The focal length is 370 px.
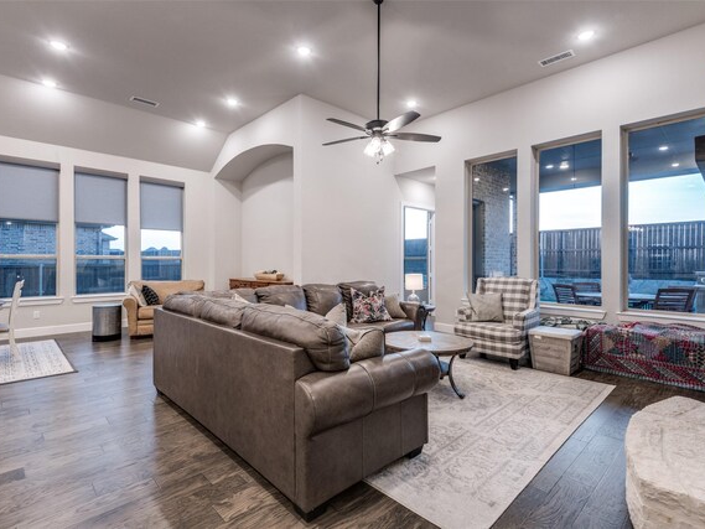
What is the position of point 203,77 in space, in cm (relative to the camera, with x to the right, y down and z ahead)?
(-205, -257, 498)

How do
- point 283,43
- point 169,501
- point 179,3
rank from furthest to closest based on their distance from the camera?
point 283,43, point 179,3, point 169,501

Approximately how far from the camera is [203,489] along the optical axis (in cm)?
193

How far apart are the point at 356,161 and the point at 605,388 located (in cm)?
463

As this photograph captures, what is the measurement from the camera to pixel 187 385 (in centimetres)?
270

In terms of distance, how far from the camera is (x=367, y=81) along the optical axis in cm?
517

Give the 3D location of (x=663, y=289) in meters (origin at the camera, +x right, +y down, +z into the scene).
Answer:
(3.69, 0.29, 4.47)

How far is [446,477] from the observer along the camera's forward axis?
2.08m

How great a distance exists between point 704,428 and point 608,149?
3.76 metres

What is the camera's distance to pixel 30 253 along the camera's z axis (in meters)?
5.90

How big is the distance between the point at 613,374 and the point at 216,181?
291 inches

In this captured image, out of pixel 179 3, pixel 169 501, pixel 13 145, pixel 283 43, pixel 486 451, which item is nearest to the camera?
pixel 169 501

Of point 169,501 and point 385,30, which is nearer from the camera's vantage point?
point 169,501

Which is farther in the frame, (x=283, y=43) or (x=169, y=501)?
(x=283, y=43)

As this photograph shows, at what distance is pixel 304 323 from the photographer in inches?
74.0

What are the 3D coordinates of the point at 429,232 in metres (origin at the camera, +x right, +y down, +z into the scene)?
(1.66, -0.70, 8.04)

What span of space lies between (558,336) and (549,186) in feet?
8.01

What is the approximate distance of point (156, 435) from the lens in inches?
99.7

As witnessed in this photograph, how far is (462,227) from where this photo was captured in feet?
19.5

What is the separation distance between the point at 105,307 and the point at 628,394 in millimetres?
6619

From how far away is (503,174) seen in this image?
19.3 feet

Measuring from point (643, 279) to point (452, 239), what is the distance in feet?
8.15

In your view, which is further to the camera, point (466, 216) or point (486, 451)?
point (466, 216)
